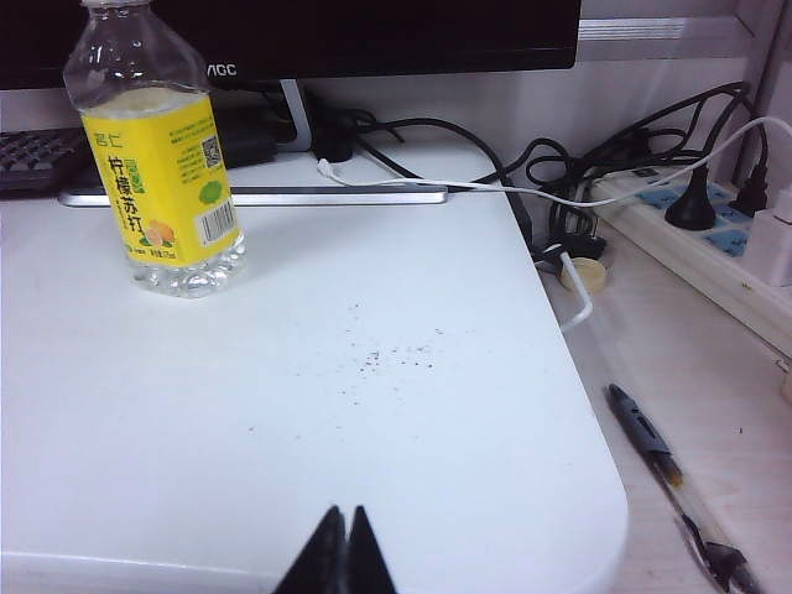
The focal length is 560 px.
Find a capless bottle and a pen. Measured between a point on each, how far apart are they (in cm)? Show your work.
Capless bottle: pixel (156, 149), depth ≈ 27.5 cm
Pen: pixel (656, 452), depth ≈ 28.5 cm
Difference across the image ≈ 29.0 cm
Depth difference = 28.5 - 27.5 = 1.0 cm
Straight-line distance = √(difference across the image² + depth difference²) = √(29.0² + 1.0²) = 29.0 cm
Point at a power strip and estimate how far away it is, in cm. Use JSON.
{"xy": [705, 236], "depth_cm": 42.3}
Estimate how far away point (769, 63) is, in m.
0.523
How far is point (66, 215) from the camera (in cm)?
43.6
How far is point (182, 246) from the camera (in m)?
0.308
